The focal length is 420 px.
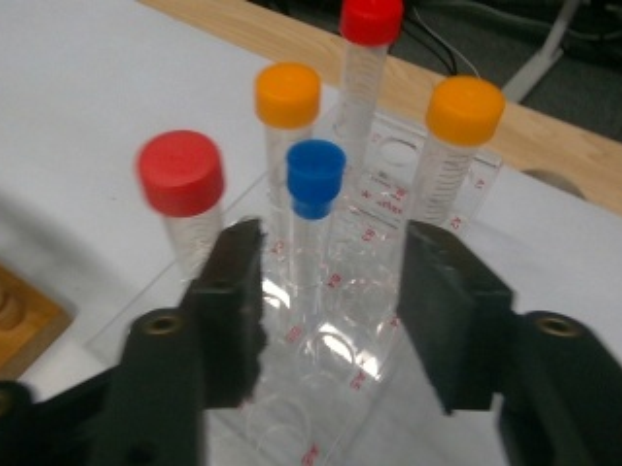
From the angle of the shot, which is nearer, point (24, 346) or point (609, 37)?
point (24, 346)

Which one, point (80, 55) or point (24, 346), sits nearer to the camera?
point (24, 346)

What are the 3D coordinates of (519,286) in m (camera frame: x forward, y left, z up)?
(0.227, -0.110, -0.028)

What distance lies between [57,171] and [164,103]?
92 mm

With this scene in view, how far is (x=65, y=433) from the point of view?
60mm

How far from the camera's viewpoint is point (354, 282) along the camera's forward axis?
0.147 metres

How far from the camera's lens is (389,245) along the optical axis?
0.511ft

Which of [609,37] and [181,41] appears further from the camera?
[609,37]

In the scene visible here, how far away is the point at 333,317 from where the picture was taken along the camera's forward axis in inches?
5.44

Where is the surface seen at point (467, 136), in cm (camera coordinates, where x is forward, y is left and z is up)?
(12.5, -4.5, 2.8)

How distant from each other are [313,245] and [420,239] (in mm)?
50

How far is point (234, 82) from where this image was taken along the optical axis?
0.331m

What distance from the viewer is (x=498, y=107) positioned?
122 millimetres

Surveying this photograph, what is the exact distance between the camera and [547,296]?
224mm

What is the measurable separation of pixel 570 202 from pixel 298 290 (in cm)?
20.4

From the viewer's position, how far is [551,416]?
0.055 m

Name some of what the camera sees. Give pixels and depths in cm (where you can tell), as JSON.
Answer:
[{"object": "clear rack", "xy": [366, 379]}, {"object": "blue-capped tube", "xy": [313, 208], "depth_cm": 12.0}]

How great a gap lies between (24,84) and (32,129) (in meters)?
0.061
